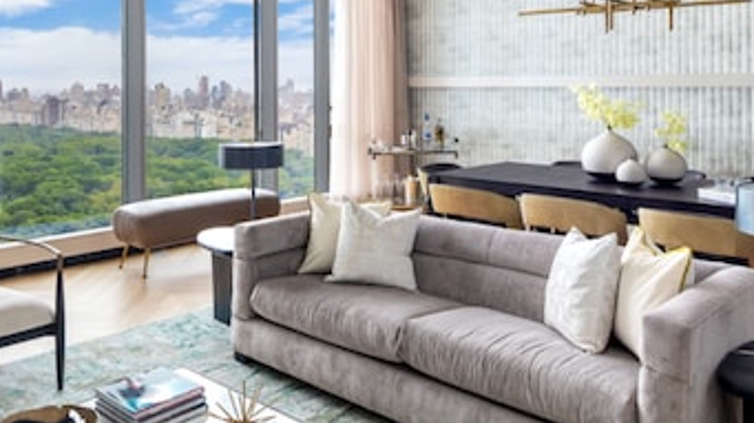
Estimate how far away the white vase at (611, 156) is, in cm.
485.2
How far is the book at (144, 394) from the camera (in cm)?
235.4
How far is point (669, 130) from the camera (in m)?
4.621
